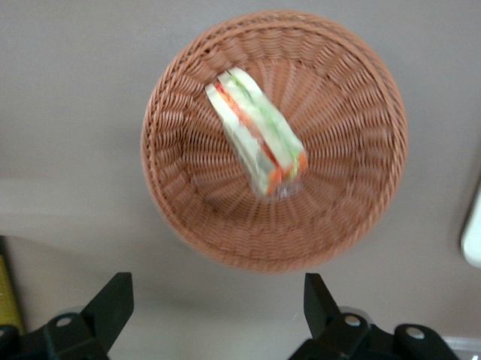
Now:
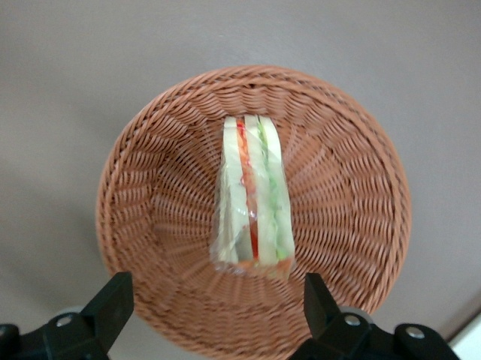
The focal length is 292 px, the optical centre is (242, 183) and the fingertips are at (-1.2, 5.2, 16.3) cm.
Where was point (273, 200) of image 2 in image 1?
[270, 121]
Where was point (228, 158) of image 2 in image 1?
[222, 114]
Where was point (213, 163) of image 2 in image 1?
[217, 127]
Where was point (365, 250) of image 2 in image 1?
[372, 122]
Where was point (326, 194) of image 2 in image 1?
[315, 97]
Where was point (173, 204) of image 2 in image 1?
[208, 175]
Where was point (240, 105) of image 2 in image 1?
[209, 71]
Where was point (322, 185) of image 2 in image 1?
[308, 92]
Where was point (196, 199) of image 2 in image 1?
[222, 161]
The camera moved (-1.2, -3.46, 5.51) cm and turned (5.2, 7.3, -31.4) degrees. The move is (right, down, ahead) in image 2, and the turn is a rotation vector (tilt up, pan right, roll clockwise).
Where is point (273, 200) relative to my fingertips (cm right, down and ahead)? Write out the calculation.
In image 1: (270, 121)
Lens distortion: small
With the camera's turn undone = (270, 121) rotated by (-5.2, -7.3, 31.4) degrees = (255, 161)
Disparity in y = 161 - 200 = -39 px
Pixels from centre = 161 - 183 = -22 px
Depth = (focal length * move down - pixels from centre * move ahead) / disparity = (292 * (-3.46) - (-22) * 5.51) / (-39) = (-1010.32 - (-121.22)) / (-39) = -889.1 / (-39) = 22.8 cm
Right of the camera = (x - centre x) * depth / focal length = (273 - 242) * 22.8 / 292 = 2.4 cm
Down from the camera = (y - centre y) * depth / focal length = (200 - 183) * 22.8 / 292 = 1.3 cm
From the fingertips = (right, down, depth) - fingertips = (2.4, 1.3, 22.8) - (-1.2, 5.2, 16.3) = (3.6, -3.9, 6.5) cm
Is that point where the fingertips would close? no
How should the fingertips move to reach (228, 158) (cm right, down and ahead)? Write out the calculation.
In image 1: (222, 114)
Lens distortion: small
With the camera's turn undone = (222, 114) rotated by (-5.2, -7.3, 31.4) degrees = (218, 130)
Disparity in y = 130 - 158 = -28 px
Pixels from centre = 130 - 183 = -53 px
Depth = (focal length * move down - pixels from centre * move ahead) / disparity = (292 * (-3.46) - (-53) * 5.51) / (-28) = (-1010.32 - (-292.03)) / (-28) = -718.29 / (-28) = 25.7 cm
Right of the camera = (x - centre x) * depth / focal length = (228 - 242) * 25.7 / 292 = -1.2 cm
Down from the camera = (y - centre y) * depth / focal length = (158 - 183) * 25.7 / 292 = -2.2 cm
From the fingertips = (right, down, depth) - fingertips = (-1.2, -2.2, 25.7) - (-1.2, 5.2, 16.3) = (0.0, -7.4, 9.4) cm
Is that point where the fingertips would close? no
